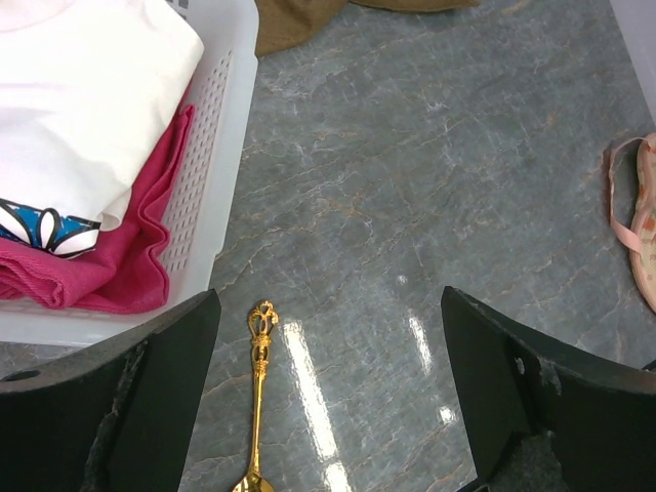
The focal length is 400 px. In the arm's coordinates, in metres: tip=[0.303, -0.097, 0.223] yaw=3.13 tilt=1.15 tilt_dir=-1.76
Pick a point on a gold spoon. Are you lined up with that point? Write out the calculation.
Gold spoon: pixel (262, 318)
Where the gripper would land, going straight down: (236, 325)
Error right in the image ≈ 0.022 m
Error up in the image ≈ 0.006 m
Image right, in the arm's axes = (cos(yaw), sin(yaw)) = (cos(3.13), sin(3.13)) = (-1.000, 0.012)
Image up, in the arm's axes = (-sin(yaw), cos(yaw)) = (-0.012, -1.000)
Move = error right × image right + error up × image up = 0.022 × (-1.000, 0.012) + 0.006 × (-0.012, -1.000) = (-0.022, -0.006) m
New position = tip + move = (0.303, -0.097) + (-0.022, -0.006) = (0.281, -0.103) m
Distance to move = √((-0.022)² + (-0.006)²) = 0.023 m
Lined up (within 0.02 m)? 0.023 ≥ 0.02, so no
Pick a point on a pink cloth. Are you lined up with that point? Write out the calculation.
Pink cloth: pixel (121, 279)
Where the gripper would land, going straight down: (236, 325)
Error right in the image ≈ -0.086 m
Error up in the image ≈ 0.025 m
Image right, in the arm's axes = (cos(yaw), sin(yaw)) = (cos(3.13), sin(3.13)) = (-1.000, 0.012)
Image up, in the arm's axes = (-sin(yaw), cos(yaw)) = (-0.012, -1.000)
Move = error right × image right + error up × image up = -0.086 × (-1.000, 0.012) + 0.025 × (-0.012, -1.000) = (0.086, -0.026) m
New position = tip + move = (0.303, -0.097) + (0.086, -0.026) = (0.389, -0.123) m
Distance to move = √(0.086² + (-0.026)²) = 0.090 m
Lined up (within 0.02 m)? 0.090 ≥ 0.02, so no
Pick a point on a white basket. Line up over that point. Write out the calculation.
White basket: pixel (223, 23)
Where the gripper would land, going straight down: (236, 325)
Error right in the image ≈ -0.037 m
Error up in the image ≈ 0.212 m
Image right, in the arm's axes = (cos(yaw), sin(yaw)) = (cos(3.13), sin(3.13)) = (-1.000, 0.012)
Image up, in the arm's axes = (-sin(yaw), cos(yaw)) = (-0.012, -1.000)
Move = error right × image right + error up × image up = -0.037 × (-1.000, 0.012) + 0.212 × (-0.012, -1.000) = (0.034, -0.212) m
New position = tip + move = (0.303, -0.097) + (0.034, -0.212) = (0.337, -0.309) m
Distance to move = √(0.034² + (-0.212)²) = 0.215 m
Already lined up (within 0.02 m)? 0.215 ≥ 0.02, so no
